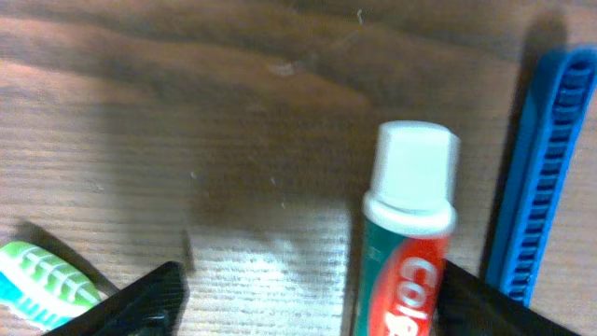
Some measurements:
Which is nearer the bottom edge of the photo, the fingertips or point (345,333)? point (345,333)
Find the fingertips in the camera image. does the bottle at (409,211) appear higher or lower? higher
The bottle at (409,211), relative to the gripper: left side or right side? right
